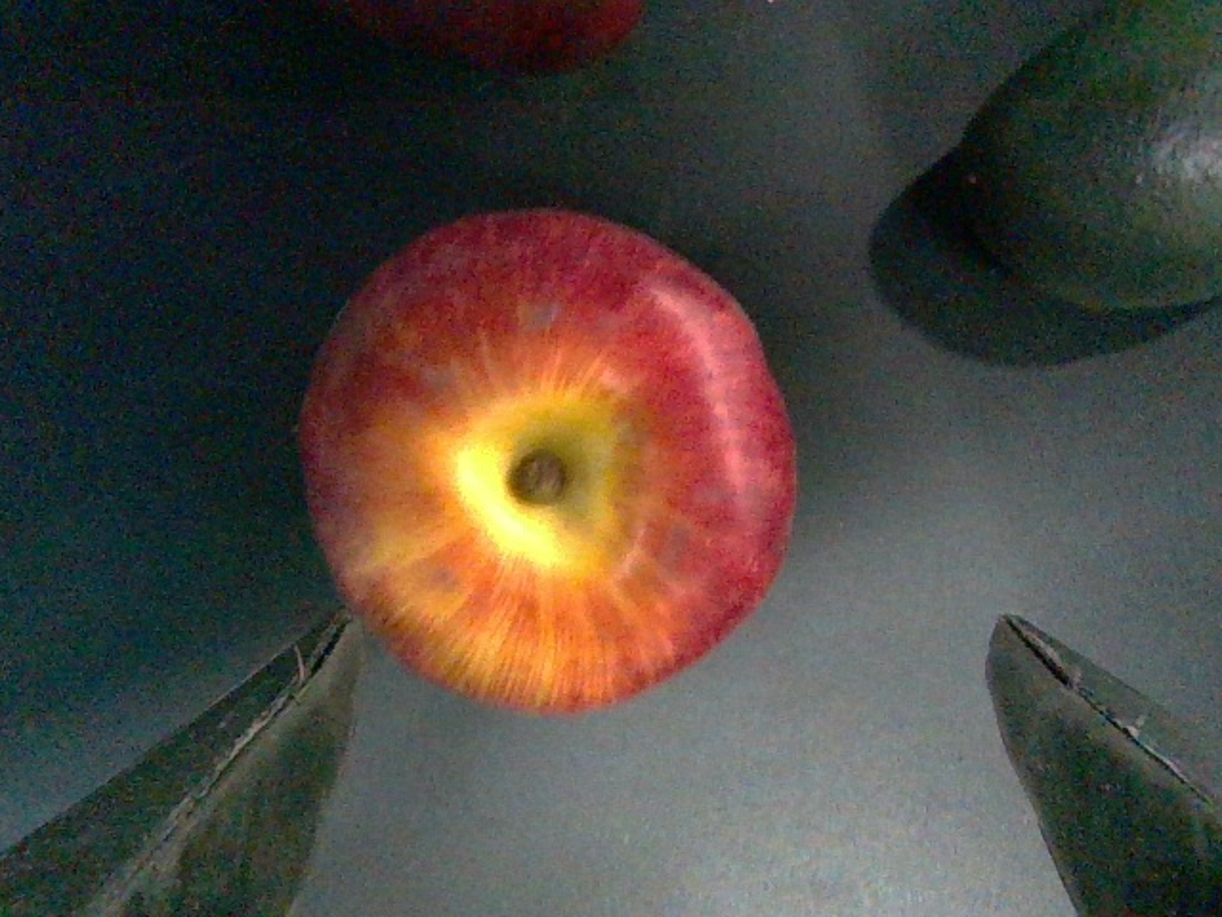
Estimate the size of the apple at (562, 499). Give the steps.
Real span ≈ 7.2 cm
Endpoints: (452, 224), (639, 691)
Span in pixels = √((639 − 452)² + (691 − 224)²) = 503 px
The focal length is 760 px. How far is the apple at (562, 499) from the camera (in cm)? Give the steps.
Depth = focal length × real span ÷ span in pixels = 760 × 7.2 ÷ 503 = 10.9 cm
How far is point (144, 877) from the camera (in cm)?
6.0
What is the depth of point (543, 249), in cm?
10.5
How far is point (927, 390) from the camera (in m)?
0.173
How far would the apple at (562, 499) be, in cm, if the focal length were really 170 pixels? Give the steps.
Depth = focal length × real span ÷ span in pixels = 170 × 7.2 ÷ 503 = 2.4 cm
